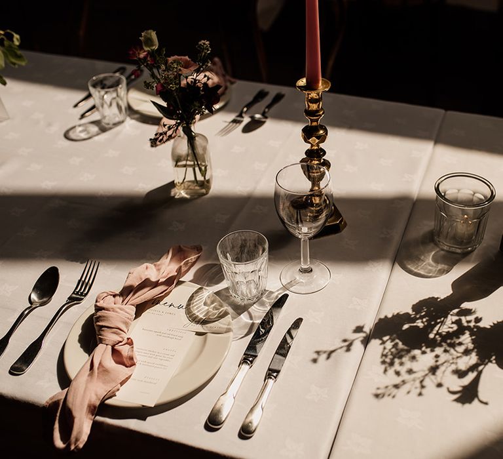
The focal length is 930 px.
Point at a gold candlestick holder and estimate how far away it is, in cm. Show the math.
Location: (316, 142)
Endpoints: (304, 78), (333, 233)
Apparent size = √((333 - 304)² + (233 - 78)²) = 158 px
True size ≈ 26.4 cm
Depth = focal length × true size / apparent size = 930 × 26.4 / 158 = 155.4 cm
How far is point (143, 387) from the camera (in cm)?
135.5
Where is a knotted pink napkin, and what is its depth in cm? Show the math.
Location: (114, 345)
Endpoints: (55, 444), (177, 245)
Apparent size = √((177 - 55)² + (444 - 245)²) = 233 px
True size ≈ 34.6 cm
Depth = focal length × true size / apparent size = 930 × 34.6 / 233 = 138.1 cm
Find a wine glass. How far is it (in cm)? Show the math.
Location: (303, 220)
Endpoints: (302, 162), (306, 292)
Apparent size = √((306 - 302)² + (292 - 162)²) = 130 px
True size ≈ 20.8 cm
Depth = focal length × true size / apparent size = 930 × 20.8 / 130 = 148.8 cm
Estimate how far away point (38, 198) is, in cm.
178.6
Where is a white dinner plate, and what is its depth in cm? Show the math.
Location: (187, 370)
Endpoints: (64, 349), (224, 358)
Apparent size = √((224 - 64)² + (358 - 349)²) = 160 px
True size ≈ 24.1 cm
Depth = focal length × true size / apparent size = 930 × 24.1 / 160 = 140.1 cm
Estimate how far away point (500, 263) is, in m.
1.54
